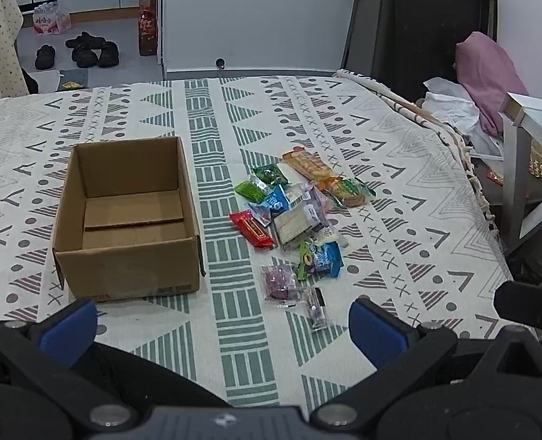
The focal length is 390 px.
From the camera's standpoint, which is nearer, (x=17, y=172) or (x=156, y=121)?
(x=17, y=172)

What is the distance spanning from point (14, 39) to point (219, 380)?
1.123 metres

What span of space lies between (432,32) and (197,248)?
867 millimetres

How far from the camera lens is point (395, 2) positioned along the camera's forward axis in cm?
81.0

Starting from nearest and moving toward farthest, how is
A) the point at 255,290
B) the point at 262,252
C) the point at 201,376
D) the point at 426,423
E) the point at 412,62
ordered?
the point at 426,423, the point at 201,376, the point at 255,290, the point at 262,252, the point at 412,62

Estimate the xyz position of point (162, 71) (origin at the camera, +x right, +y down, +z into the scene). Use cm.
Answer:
(-53.9, -75.9, 181.1)

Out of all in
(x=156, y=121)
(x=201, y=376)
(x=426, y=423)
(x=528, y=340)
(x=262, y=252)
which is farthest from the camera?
(x=156, y=121)

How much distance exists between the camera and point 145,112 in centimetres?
73.5

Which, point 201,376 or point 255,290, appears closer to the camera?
point 201,376

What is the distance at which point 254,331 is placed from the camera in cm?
42.7

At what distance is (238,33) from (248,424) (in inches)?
73.84

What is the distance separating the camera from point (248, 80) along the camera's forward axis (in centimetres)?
86.9

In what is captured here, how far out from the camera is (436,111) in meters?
0.846

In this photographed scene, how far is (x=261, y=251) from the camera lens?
20.00 inches

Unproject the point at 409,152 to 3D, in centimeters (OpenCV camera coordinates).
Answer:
(26.8, -12.6, 70.4)

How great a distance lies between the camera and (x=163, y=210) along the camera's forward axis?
0.526 m

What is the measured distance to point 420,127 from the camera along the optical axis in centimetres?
74.0

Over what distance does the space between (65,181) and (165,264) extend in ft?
0.551

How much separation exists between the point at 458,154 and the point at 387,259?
1.044 feet

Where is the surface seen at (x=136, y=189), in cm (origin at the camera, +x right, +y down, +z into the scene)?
(-19.4, -4.4, 53.8)

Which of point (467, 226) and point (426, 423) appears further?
point (467, 226)

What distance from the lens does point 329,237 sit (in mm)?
507

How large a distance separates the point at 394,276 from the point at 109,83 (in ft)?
5.602
